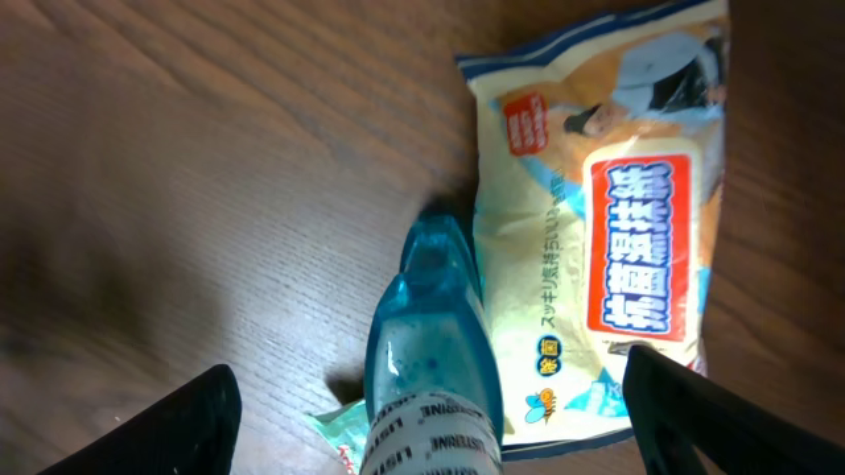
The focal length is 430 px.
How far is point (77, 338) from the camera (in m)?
0.262
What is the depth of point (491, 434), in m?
0.100
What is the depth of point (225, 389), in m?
0.093
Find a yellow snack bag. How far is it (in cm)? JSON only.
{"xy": [602, 98], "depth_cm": 16.9}
